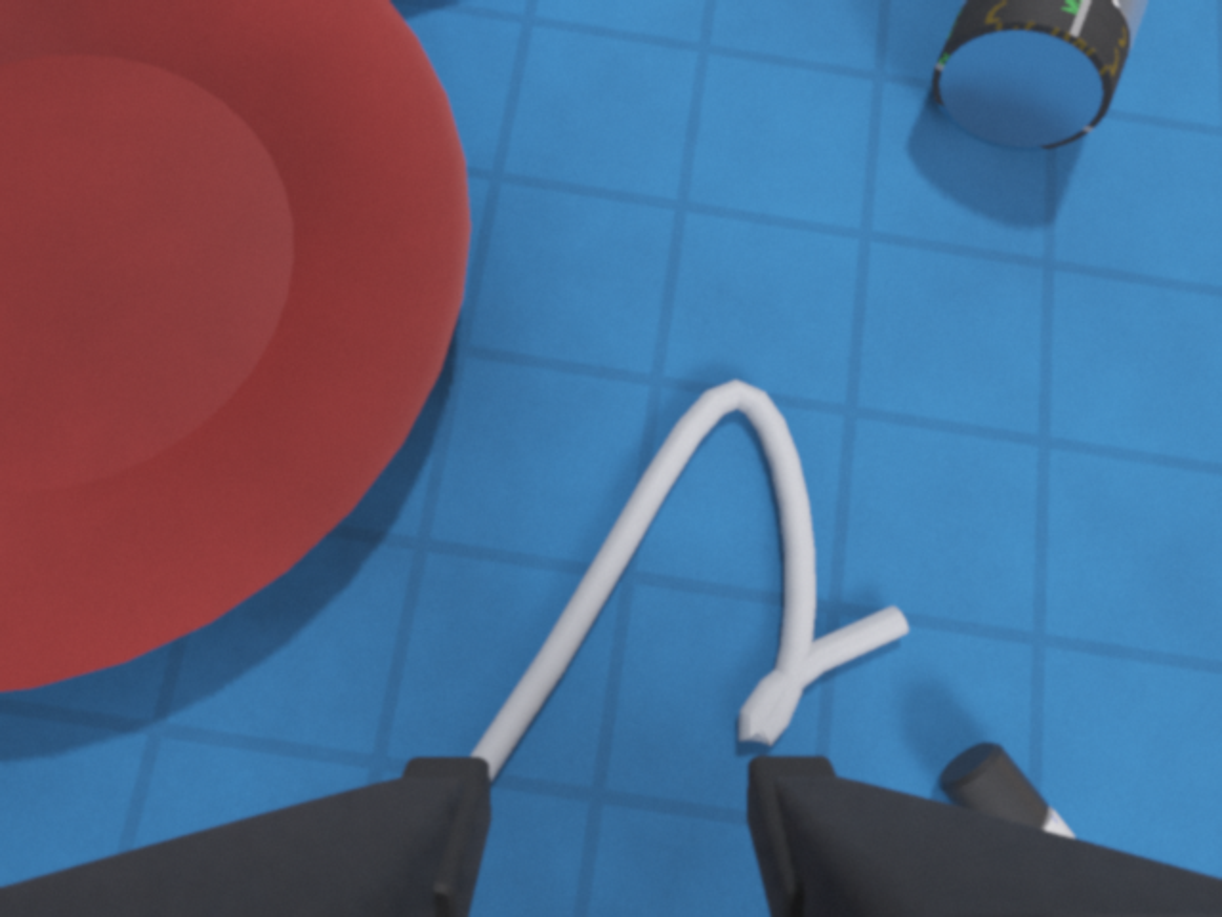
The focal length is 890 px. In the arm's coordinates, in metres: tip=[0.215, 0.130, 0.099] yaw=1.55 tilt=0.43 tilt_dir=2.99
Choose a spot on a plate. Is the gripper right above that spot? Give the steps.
Plate: pixel (205, 302)
Going straight down, the gripper lands at: (601, 754)
Error right in the picture ~ -0.074 m
Error up in the picture ~ 0.081 m
Picture right, in the arm's axes = (cos(yaw), sin(yaw)) = (cos(1.55), sin(1.55)) = (0.021, 1.000)
Picture up, in the arm's axes = (-sin(yaw), cos(yaw)) = (-1.000, 0.021)
Move = error right * picture right + error up * picture up = -0.074 * (0.021, 1.000) + 0.081 * (-1.000, 0.021) = (-0.083, -0.072) m
Goal = tip + move = (0.215, 0.130) + (-0.083, -0.072) = (0.132, 0.058) m
Length of the move = sqrt((-0.083)**2 + (-0.072)**2) = 0.110 m
Lined up (within 0.02 m)? 0.110 >= 0.02, so no
